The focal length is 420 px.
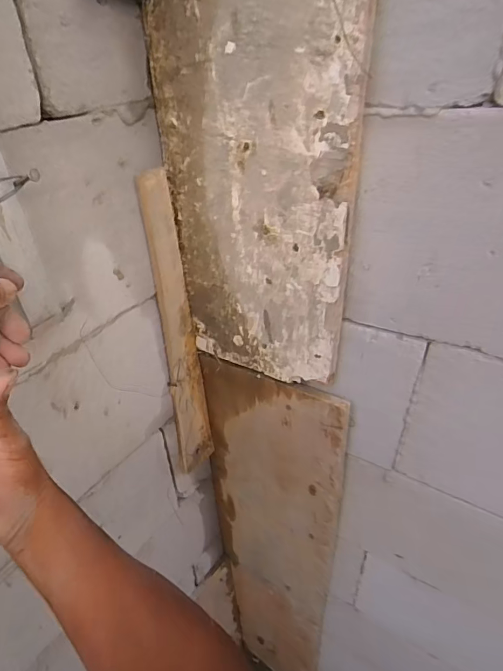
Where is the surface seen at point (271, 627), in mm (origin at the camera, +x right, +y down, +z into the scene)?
(51, 766, 1049)

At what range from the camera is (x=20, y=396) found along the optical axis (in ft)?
1.334

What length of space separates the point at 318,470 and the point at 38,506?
0.412 meters

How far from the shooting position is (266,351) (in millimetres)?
545

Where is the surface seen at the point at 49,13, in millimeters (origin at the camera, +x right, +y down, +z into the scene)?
(-162, -254, 349)

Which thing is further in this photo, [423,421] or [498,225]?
[423,421]

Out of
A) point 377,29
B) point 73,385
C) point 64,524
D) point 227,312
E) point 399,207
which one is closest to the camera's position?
point 64,524

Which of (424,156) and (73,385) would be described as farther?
(73,385)

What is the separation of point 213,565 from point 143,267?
75.2cm

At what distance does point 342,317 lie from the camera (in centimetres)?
48.5

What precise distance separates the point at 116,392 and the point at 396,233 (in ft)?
1.195

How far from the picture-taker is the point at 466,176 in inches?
14.25

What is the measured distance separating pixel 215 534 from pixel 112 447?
0.461 metres

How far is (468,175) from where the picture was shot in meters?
0.361

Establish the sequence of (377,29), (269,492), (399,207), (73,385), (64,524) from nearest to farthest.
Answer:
(64,524) → (377,29) → (399,207) → (73,385) → (269,492)

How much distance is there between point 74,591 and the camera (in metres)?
0.278

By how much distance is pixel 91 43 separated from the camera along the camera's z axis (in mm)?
386

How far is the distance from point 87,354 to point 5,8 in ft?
0.980

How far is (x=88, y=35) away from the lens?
15.03 inches

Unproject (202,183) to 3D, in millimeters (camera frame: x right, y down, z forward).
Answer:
(-55, -162, 472)

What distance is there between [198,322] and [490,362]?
1.134ft

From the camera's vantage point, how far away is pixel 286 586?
0.871 metres
